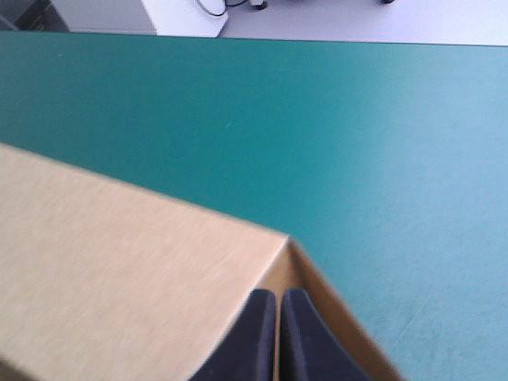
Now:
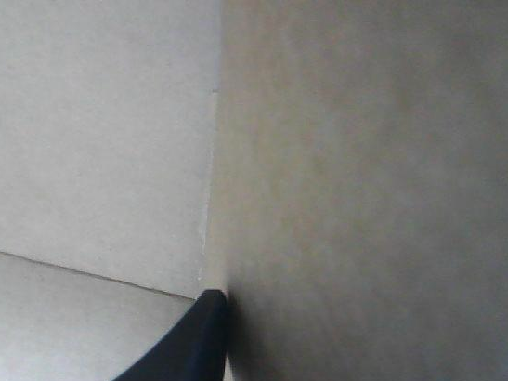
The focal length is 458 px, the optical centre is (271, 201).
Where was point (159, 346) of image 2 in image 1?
on the gripper
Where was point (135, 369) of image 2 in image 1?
on the gripper
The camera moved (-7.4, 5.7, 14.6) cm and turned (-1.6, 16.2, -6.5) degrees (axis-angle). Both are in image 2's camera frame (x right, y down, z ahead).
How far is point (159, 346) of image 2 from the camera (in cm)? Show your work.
Match in image 1: it moves with the camera, so can't triangulate
Depth ≈ 8.9 cm
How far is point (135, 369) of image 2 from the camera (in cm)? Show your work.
Match in image 1: it moves with the camera, so can't triangulate
Depth ≈ 8.0 cm
